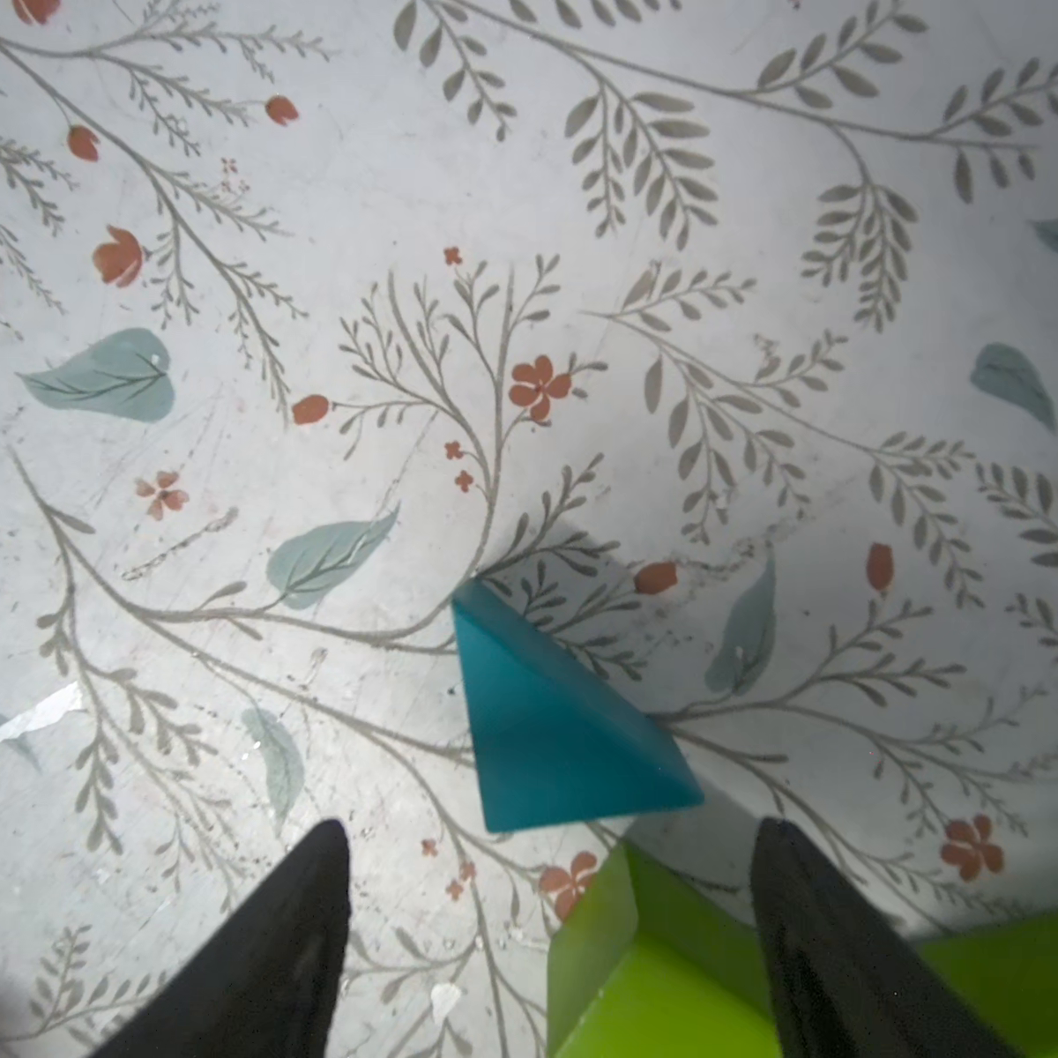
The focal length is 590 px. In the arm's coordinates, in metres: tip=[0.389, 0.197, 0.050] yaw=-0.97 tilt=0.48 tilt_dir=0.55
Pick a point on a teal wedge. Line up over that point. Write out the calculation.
Teal wedge: at (555, 725)
Where the gripper would land: (559, 815)
Gap right in the image ≈ -0.001 m
Gap up in the image ≈ 0.016 m
Image right, in the arm's axes = (cos(yaw), sin(yaw)) = (cos(-0.97), sin(-0.97)) = (0.565, -0.825)
Image up, in the arm's axes = (-sin(yaw), cos(yaw)) = (0.825, 0.565)
Move = gap right × image right + gap up × image up = -0.001 × (0.565, -0.825) + 0.016 × (0.825, 0.565) = (0.013, 0.010) m
Goal = tip + move = (0.389, 0.197) + (0.013, 0.010) = (0.402, 0.207) m
Length of the move = √(0.013² + 0.010²) = 0.016 m
Lined up to begin with (within 0.02 m)? 0.016 < 0.02, so yes
